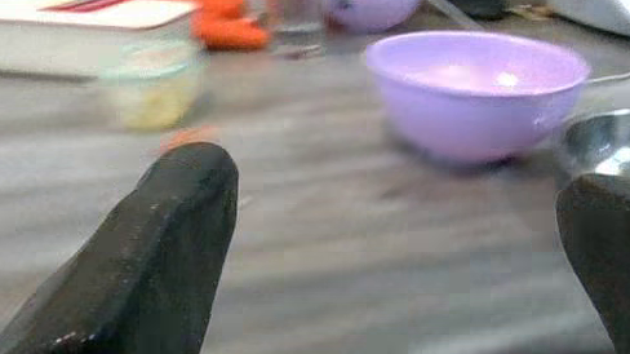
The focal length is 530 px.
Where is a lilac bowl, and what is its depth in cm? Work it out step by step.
Pixel: (474, 97)
Edges: (381, 97), (577, 97)
Apparent size = 577 − 381 = 196 px
Real size ≈ 12.1 cm
Depth = focal length × real size / apparent size = 530 × 12.1 / 196 = 32.7 cm
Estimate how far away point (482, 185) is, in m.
0.33
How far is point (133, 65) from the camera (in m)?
0.39
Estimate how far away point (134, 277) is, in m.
0.06
